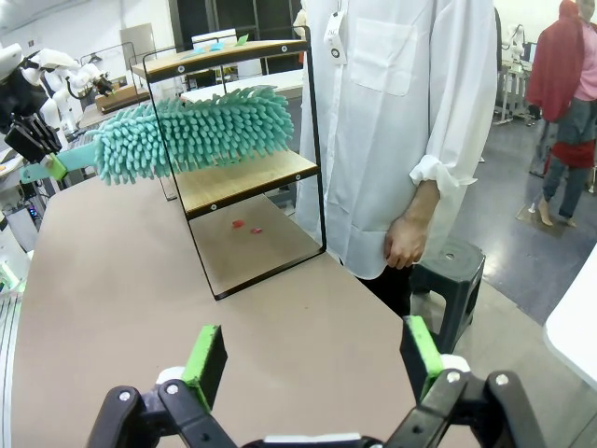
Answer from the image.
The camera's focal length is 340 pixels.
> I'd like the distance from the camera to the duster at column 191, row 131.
About 41.9 centimetres
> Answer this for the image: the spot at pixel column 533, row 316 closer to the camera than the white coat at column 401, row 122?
No
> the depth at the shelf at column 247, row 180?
About 47.0 centimetres
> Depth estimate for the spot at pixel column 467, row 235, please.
About 172.9 centimetres
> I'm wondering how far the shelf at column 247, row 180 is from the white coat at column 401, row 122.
About 26.6 centimetres
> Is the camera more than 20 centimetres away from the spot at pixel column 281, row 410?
Yes
